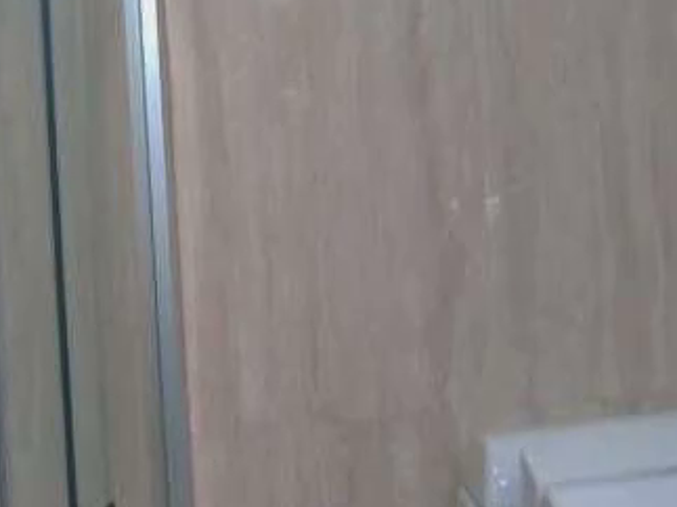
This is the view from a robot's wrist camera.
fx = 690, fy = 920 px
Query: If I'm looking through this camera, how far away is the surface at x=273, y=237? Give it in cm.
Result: Estimated at 93.4 cm.
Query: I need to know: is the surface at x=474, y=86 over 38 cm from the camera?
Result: yes
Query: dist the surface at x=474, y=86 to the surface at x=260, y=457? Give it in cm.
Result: About 47.6 cm.
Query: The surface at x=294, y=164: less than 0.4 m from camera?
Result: no
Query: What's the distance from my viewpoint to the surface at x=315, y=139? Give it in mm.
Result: Estimated at 944 mm.
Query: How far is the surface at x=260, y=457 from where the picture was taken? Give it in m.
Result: It's 0.908 m away.
